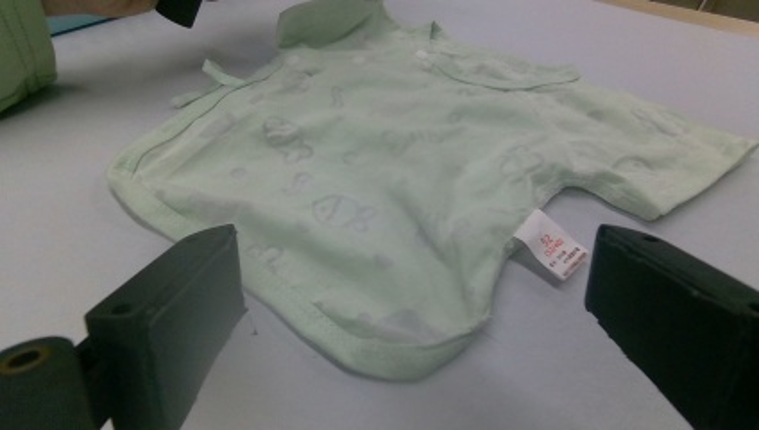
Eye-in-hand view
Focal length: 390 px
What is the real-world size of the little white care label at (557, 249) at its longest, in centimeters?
I make the little white care label at (557, 249) about 2.6 centimeters.
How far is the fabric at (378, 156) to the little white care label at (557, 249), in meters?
About 0.096 meters, straight-line.
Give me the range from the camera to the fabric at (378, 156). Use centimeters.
It's 20.3 centimeters away.
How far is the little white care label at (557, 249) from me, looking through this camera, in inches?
Estimated at 6.2 inches.
